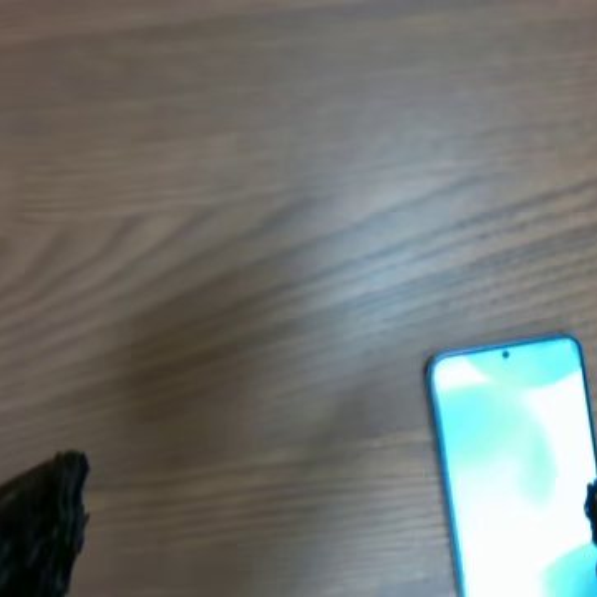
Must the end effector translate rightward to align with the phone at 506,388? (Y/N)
Y
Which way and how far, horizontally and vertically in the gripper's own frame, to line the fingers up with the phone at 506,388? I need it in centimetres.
right by 7.7cm, down by 7.8cm
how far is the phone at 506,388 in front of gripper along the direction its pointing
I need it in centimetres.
14.0cm
